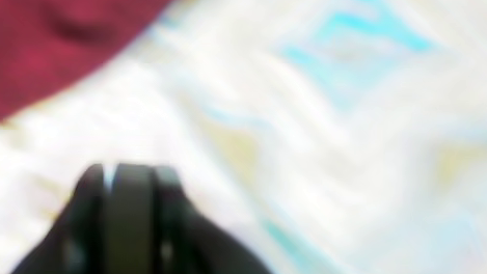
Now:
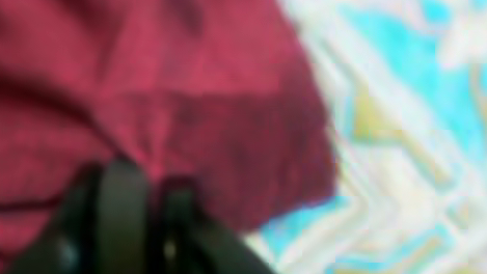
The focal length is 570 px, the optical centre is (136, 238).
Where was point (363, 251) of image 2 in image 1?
[471, 119]
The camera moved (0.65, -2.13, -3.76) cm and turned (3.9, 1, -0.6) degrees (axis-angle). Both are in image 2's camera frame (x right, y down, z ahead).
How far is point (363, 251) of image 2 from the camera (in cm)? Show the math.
Match in image 1: (471, 119)
Lens distortion: small
With the camera's turn undone = (471, 119) rotated by (-3.9, -1, 0.6) degrees = (455, 163)
Disparity in x = 455 - 363 = 92 px
Pixels from centre = 455 - 136 = 319 px
Depth = (focal length * move right - pixels from centre * move ahead) / disparity = (570 * 0.65 - 319 * (-3.76)) / 92 = (370.5 - (-1199.44)) / 92 = 1569.94 / 92 = 17.1 cm
